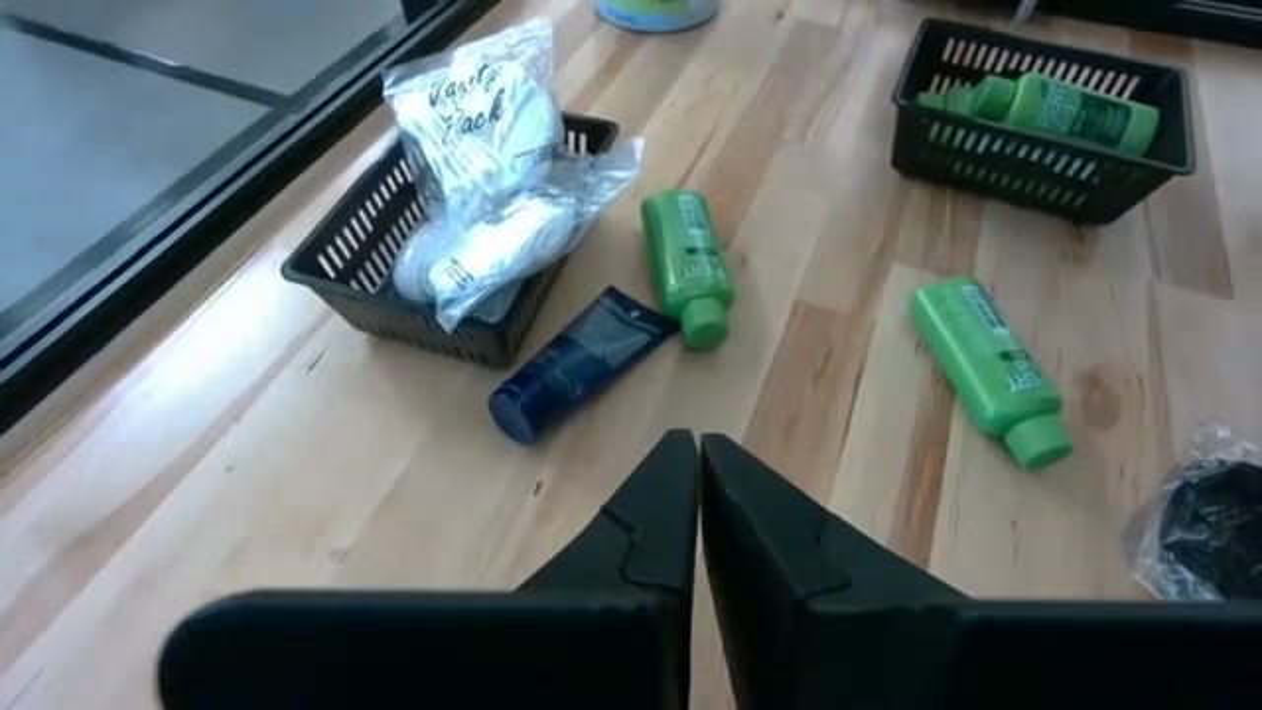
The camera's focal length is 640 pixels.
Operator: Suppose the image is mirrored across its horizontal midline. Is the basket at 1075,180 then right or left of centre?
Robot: Right
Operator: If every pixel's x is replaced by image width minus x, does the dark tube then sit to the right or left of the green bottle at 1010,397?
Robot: Right
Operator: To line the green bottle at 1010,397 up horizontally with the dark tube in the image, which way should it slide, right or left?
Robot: Left
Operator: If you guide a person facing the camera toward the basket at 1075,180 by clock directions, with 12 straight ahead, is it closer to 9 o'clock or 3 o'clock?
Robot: 9 o'clock
